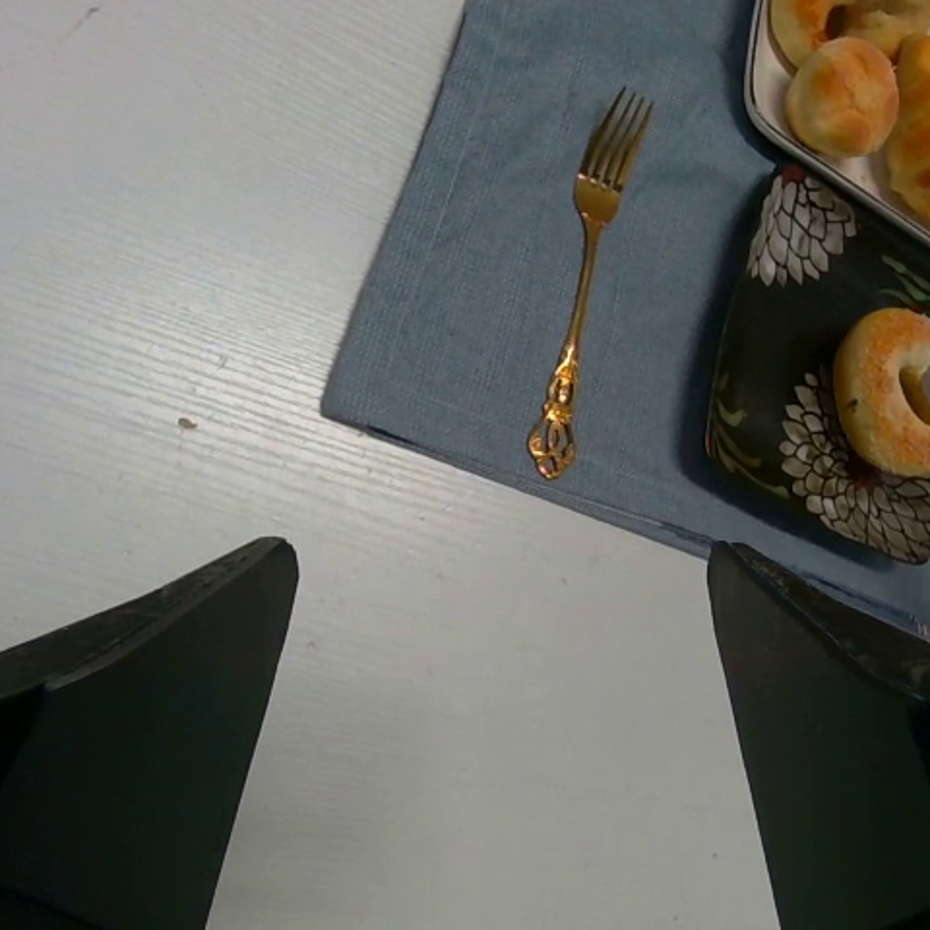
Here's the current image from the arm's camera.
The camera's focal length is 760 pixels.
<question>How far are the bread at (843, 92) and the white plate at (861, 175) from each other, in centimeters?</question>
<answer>7.2 centimeters</answer>
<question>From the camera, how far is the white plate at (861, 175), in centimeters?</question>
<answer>48.2 centimeters</answer>
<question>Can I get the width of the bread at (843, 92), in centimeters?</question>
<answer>6.5 centimeters</answer>
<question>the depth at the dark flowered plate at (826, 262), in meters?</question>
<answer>0.461 meters</answer>
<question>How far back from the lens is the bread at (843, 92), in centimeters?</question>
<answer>42.3 centimeters</answer>
